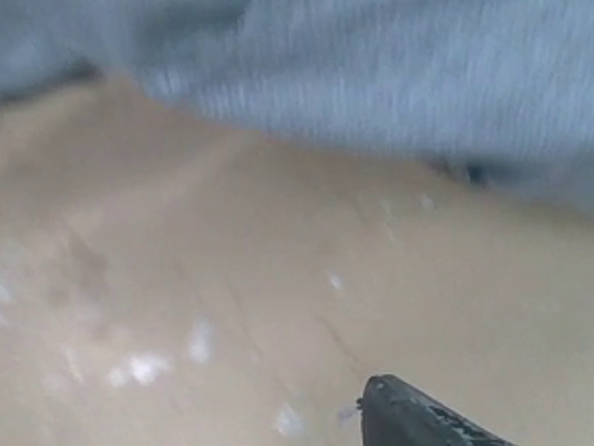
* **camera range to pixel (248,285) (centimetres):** 46.9
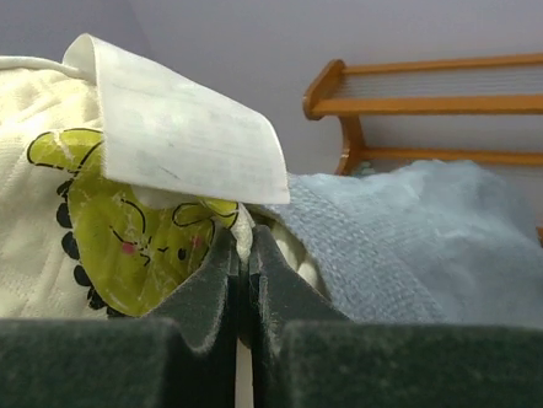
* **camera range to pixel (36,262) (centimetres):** 13.1
